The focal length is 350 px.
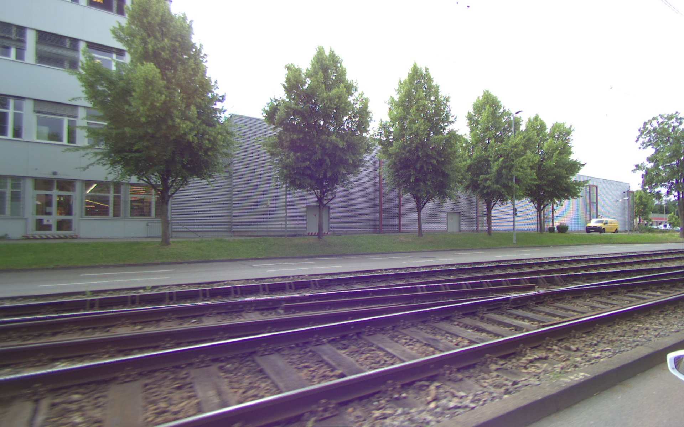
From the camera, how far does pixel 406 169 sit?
87.6 feet

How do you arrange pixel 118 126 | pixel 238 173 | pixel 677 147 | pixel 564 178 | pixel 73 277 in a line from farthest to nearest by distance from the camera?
1. pixel 677 147
2. pixel 564 178
3. pixel 238 173
4. pixel 118 126
5. pixel 73 277

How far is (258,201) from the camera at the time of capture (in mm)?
28318

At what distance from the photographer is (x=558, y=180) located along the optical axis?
35691 millimetres

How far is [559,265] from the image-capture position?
11015 millimetres

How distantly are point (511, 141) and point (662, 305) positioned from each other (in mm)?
25933

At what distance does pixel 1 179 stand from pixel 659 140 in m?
61.3

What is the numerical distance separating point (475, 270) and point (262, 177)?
21164 millimetres

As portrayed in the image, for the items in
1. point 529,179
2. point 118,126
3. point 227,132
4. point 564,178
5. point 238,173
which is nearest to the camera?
point 118,126

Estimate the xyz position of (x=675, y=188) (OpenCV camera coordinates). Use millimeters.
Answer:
(36576, -2944, 38735)

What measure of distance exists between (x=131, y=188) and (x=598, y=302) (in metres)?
26.1

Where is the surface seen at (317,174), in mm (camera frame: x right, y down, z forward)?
(-1774, -2614, 22893)

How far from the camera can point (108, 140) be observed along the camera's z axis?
56.7 ft

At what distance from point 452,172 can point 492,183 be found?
6.02 metres

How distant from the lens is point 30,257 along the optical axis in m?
14.6

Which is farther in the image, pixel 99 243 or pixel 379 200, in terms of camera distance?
pixel 379 200

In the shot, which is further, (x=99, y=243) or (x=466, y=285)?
(x=99, y=243)

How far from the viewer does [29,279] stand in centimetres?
998

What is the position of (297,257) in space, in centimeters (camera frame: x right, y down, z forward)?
(-242, 204, 1816)

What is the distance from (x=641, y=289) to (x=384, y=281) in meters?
5.63

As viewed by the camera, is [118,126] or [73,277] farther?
[118,126]

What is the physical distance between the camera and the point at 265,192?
28694 millimetres

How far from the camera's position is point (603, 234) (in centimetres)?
3754
